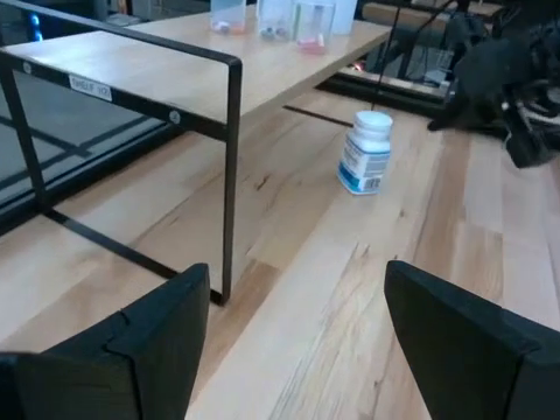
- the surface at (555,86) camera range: 356 millimetres
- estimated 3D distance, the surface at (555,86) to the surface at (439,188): 159 millimetres
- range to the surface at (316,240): 366 millimetres
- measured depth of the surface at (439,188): 478 millimetres
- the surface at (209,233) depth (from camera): 354 millimetres
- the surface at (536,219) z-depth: 444 millimetres
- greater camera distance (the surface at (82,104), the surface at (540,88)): The surface at (82,104)
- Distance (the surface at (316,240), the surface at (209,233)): 103 millimetres
